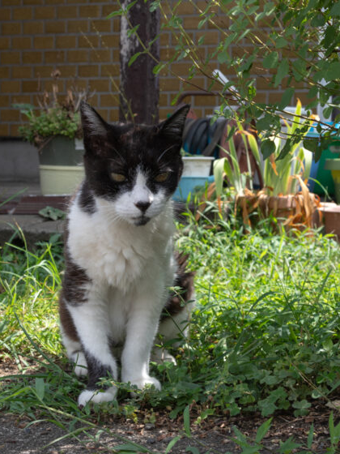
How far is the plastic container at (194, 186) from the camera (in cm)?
470.3
